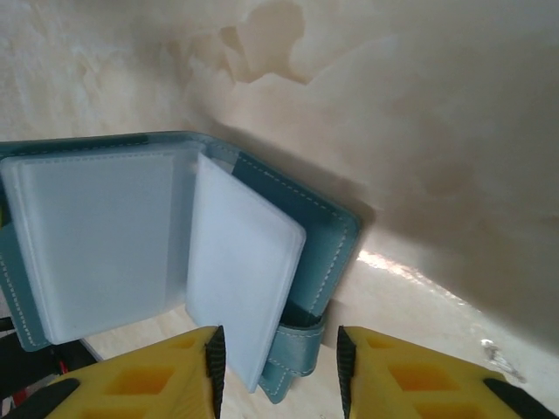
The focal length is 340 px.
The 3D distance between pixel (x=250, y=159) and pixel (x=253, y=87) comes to 27 mm.
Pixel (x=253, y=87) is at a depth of 132 mm.
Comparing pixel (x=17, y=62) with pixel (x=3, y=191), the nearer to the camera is pixel (x=3, y=191).
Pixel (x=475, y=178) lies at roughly 92 mm from the camera.
